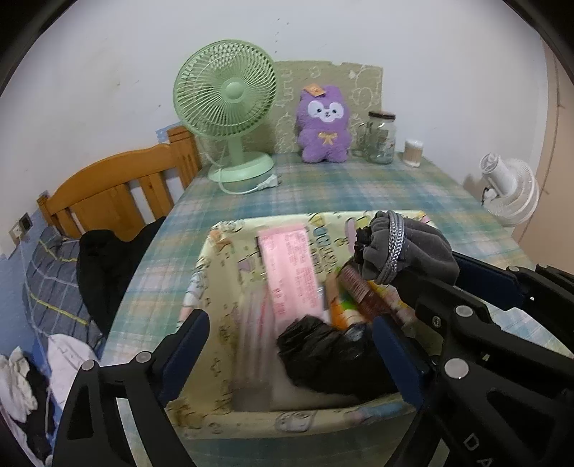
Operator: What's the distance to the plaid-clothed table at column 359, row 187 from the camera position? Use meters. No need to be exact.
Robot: About 0.42 meters from the camera.
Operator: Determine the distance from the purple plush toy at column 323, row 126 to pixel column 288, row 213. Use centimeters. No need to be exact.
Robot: That's roughly 28 centimeters.
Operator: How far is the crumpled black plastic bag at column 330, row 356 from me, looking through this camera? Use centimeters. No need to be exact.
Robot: It's about 13 centimeters away.
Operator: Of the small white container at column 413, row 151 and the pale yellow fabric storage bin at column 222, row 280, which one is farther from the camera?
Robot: That's the small white container.
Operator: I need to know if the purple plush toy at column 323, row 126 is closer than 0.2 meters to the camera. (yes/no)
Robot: no
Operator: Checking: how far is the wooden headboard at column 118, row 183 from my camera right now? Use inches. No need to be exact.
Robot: I'd say 23 inches.
